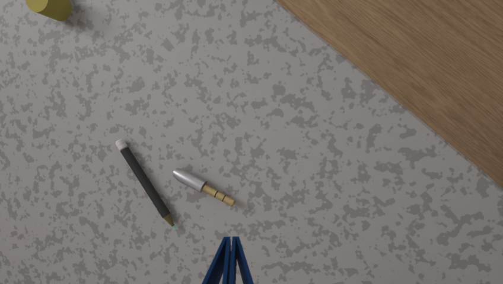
how far left right up down to get on the cap at (x=51, y=8)
A rough figure will do. Write numbers in words.
Answer: Sixteen centimetres to the left, eleven centimetres up.
How far forward of the tool tip is the pen at (x=145, y=181), along the tool axis? A rough figure will do. Write numbers in words.
Answer: Eleven centimetres.
What translation of the gripper, in its own frame, lands the fingertips on the spot at pixel (x=70, y=40)? A rough figure will do. Write numbers in words.
Answer: Sixteen centimetres to the left, eight centimetres up, eighteen centimetres forward.
How much farther forward along the gripper's axis is the cap at (x=51, y=8) than the fingertips? A rough figure will do. Write numbers in words.
Answer: Seventeen centimetres.
How far does the arm still need to advance before the fingertips are even with the plug at (x=200, y=185)? A rough figure will do. Write numbers in words.
Answer: Ten centimetres.
